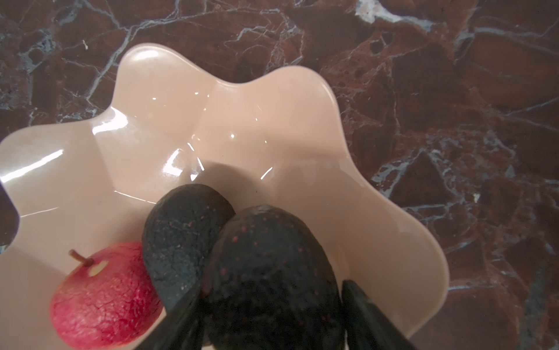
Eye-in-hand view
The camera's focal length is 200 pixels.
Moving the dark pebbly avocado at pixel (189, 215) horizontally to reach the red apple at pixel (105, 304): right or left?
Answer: Left.
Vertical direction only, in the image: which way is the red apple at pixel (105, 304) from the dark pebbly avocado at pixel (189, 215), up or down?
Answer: Down.
